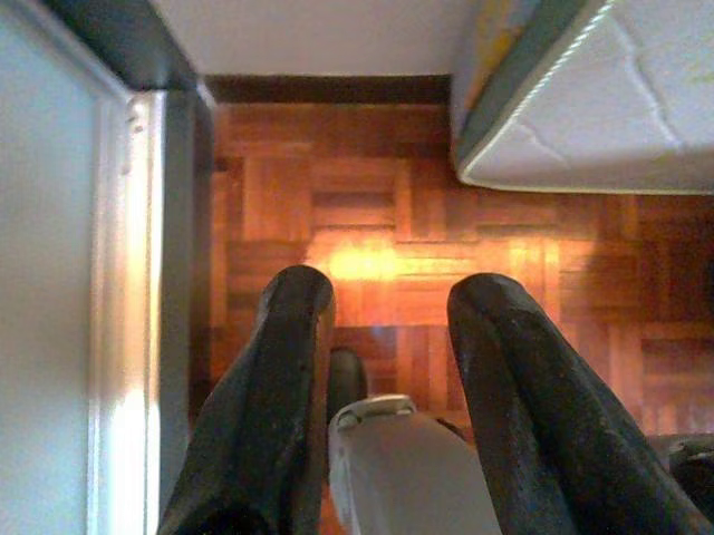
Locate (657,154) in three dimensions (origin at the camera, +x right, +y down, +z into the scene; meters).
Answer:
(0.317, -0.120, 0.480)

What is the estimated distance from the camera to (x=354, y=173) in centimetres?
67.0

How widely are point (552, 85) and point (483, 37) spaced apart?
13.4 centimetres

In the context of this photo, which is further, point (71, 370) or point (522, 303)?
point (71, 370)

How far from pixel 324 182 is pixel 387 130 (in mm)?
122

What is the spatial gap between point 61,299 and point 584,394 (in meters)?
0.502

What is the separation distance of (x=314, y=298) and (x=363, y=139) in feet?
2.025

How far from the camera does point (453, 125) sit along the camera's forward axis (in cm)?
62.2

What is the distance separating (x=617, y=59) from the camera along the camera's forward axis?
0.300 meters

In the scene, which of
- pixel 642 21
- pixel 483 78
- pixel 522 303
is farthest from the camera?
pixel 483 78

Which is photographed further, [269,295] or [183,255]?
[183,255]

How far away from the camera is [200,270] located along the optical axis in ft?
1.982

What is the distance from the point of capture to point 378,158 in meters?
0.672

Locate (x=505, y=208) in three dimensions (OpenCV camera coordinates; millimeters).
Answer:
(215, -85, 669)

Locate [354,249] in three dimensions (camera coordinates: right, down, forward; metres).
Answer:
(-0.008, -0.026, 0.664)

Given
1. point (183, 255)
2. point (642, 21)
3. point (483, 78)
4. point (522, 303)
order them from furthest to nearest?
point (183, 255), point (483, 78), point (642, 21), point (522, 303)

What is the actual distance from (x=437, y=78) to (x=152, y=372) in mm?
531

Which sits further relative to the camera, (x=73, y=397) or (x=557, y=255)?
(x=557, y=255)

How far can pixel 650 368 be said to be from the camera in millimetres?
663

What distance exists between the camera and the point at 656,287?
2.200 ft

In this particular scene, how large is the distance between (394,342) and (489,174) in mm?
266

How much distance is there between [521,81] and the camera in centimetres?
35.8

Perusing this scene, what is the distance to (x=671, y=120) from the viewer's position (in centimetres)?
39.2
